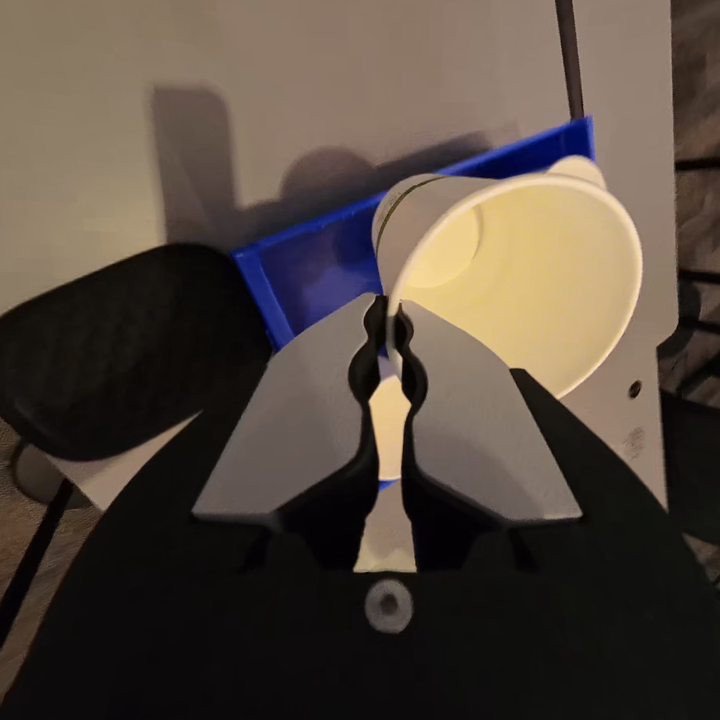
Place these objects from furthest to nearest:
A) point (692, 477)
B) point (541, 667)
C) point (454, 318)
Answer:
point (692, 477) > point (454, 318) > point (541, 667)

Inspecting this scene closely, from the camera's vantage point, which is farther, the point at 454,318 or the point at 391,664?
the point at 454,318

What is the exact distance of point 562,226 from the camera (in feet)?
0.45

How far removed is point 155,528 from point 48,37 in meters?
0.32

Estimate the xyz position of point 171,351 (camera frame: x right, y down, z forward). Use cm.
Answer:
(-14.0, -0.9, 31.0)

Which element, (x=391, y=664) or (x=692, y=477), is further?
(x=692, y=477)

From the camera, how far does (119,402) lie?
309 millimetres

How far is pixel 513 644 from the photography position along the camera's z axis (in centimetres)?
4.7

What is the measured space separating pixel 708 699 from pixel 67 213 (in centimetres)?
35.5

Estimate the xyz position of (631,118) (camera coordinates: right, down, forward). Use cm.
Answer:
(32.9, -29.2, 42.6)

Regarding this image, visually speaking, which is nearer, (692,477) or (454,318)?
(454,318)

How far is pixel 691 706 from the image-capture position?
1.62 inches

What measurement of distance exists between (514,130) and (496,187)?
353mm

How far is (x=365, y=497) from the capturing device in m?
0.08

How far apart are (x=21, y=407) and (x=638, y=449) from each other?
0.90 m

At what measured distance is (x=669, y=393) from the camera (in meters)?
0.89

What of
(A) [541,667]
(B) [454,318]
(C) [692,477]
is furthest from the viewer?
(C) [692,477]

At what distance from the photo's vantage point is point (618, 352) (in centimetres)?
56.7

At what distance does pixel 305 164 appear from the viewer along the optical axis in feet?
1.03

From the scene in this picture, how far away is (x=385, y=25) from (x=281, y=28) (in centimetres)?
8.7

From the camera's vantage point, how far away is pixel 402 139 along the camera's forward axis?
0.34 meters

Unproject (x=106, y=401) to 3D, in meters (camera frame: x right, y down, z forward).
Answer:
(-0.182, 0.028, 0.306)

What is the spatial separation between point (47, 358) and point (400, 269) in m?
0.28
